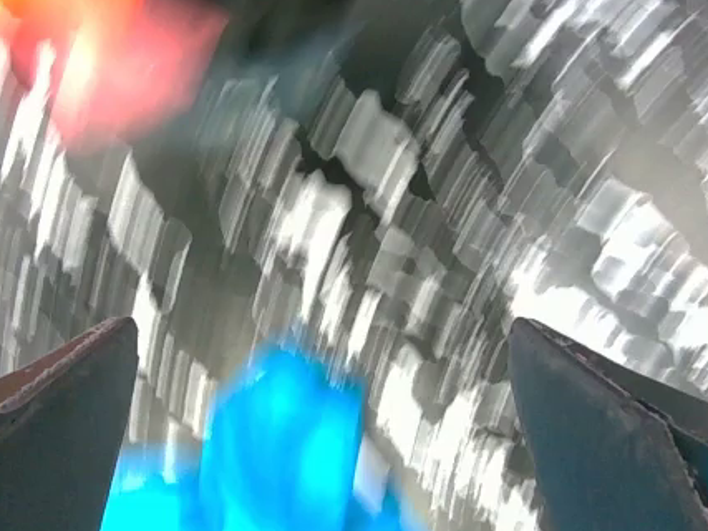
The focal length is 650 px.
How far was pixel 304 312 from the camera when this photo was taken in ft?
1.232

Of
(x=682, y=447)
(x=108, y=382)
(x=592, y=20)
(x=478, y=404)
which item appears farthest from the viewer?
(x=478, y=404)

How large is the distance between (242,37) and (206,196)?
0.123 meters

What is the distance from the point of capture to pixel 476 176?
34.9 centimetres

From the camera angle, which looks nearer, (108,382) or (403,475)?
(108,382)

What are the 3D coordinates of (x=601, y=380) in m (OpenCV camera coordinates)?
(0.039, 0.018, 0.105)

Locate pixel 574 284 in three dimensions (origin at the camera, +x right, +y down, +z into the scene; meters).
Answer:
(0.117, 0.010, 0.349)

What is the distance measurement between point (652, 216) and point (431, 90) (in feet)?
0.431

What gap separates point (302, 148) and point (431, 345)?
132 mm

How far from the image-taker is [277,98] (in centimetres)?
36.1

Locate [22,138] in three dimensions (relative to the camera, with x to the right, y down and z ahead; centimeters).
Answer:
(-20.4, -7.8, 38.8)

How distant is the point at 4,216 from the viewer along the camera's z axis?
398mm

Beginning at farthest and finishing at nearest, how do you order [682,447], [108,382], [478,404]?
[478,404]
[108,382]
[682,447]

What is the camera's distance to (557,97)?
0.337m

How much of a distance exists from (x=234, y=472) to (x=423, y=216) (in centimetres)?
16.7

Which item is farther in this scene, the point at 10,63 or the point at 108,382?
the point at 10,63

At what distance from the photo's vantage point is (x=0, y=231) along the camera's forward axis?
0.400m

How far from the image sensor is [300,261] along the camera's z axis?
37.2cm

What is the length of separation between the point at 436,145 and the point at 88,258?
0.220 meters

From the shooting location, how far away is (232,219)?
375mm

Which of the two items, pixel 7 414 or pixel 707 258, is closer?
pixel 7 414

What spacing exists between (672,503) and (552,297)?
0.914 ft

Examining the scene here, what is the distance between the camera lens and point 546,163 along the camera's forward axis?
0.343 metres
